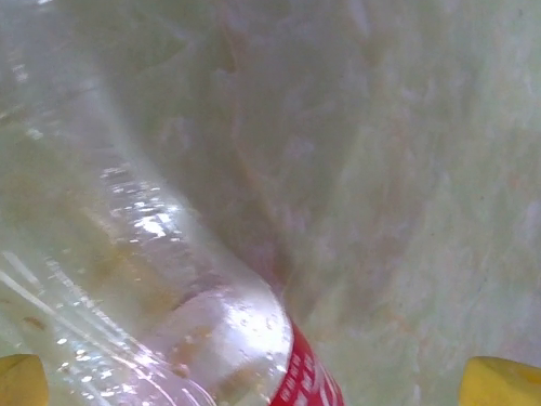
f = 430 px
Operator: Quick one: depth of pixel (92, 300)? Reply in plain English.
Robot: Close to 13.6 centimeters.
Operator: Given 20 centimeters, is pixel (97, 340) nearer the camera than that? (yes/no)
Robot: yes
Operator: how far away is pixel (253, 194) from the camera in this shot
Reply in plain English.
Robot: Somewhere near 16.6 centimeters.
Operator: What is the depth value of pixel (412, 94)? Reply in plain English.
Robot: Around 20.6 centimeters.
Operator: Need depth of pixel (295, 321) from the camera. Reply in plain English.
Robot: It's about 19.4 centimeters away.
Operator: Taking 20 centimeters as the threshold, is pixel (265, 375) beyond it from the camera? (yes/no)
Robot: no
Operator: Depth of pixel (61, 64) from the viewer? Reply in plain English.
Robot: Around 11.8 centimeters.
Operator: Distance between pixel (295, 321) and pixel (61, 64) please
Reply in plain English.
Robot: It comes to 14.0 centimeters.
